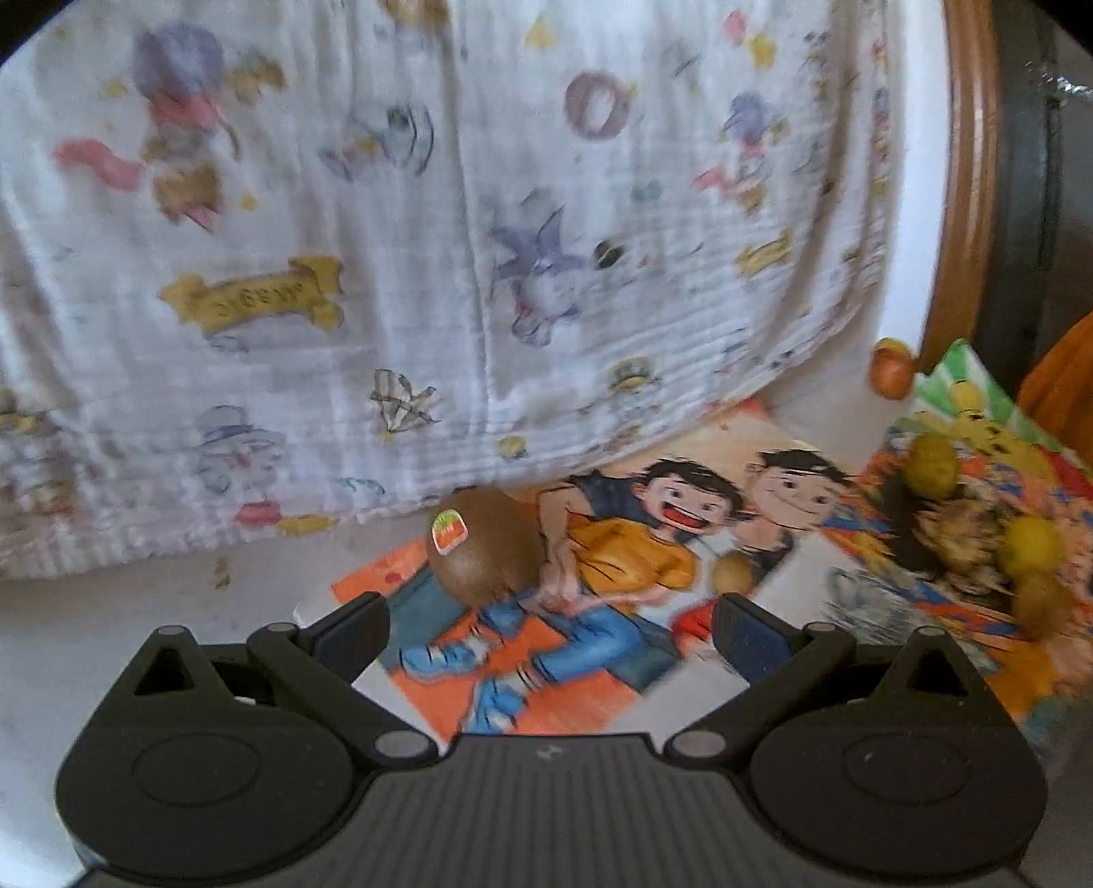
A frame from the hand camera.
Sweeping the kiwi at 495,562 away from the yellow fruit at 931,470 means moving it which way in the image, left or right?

left

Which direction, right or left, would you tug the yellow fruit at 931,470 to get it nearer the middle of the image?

left

